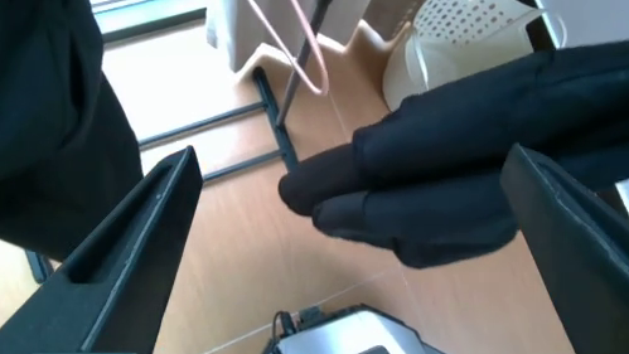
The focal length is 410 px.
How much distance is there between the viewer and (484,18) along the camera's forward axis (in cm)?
117.0

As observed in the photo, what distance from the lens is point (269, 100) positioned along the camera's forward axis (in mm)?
1255

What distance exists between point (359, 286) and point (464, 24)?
2.760 ft

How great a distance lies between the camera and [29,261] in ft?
3.60

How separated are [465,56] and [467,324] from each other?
33.28 inches

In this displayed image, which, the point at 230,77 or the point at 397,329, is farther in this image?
the point at 230,77

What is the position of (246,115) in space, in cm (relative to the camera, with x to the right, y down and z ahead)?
(-20.5, -18.9, 124.9)

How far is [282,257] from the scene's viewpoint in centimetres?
120.4

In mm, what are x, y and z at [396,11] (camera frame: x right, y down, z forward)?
(241, -487, 1196)

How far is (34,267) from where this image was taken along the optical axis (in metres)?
1.10

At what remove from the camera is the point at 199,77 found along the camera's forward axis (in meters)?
1.25

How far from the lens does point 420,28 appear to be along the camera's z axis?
1.20 meters

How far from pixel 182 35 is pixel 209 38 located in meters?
0.12

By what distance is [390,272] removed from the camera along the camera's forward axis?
49.20 inches

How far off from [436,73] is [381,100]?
19.3cm

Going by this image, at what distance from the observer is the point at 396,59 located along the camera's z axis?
3.918 feet

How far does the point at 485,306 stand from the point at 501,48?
2.613 feet

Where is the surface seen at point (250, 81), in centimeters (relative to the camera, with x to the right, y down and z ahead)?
(-19.7, -29.7, 126.9)

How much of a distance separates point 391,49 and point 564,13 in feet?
1.87
